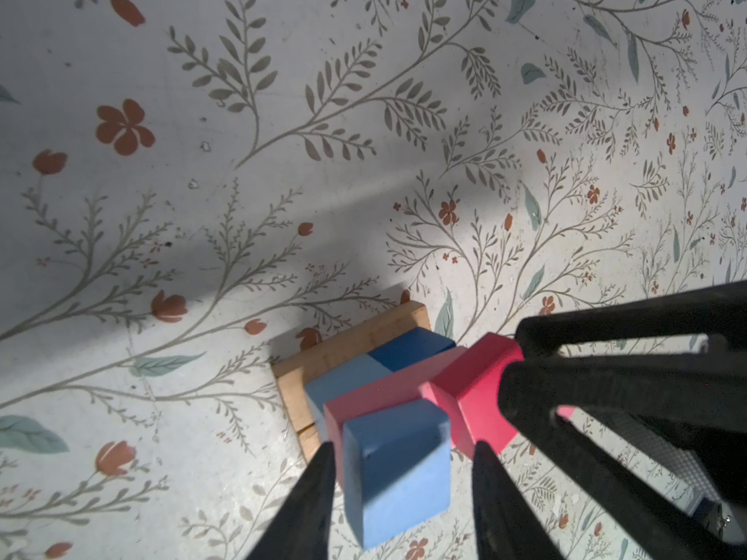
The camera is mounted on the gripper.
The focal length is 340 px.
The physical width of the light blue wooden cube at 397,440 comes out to three centimetres.
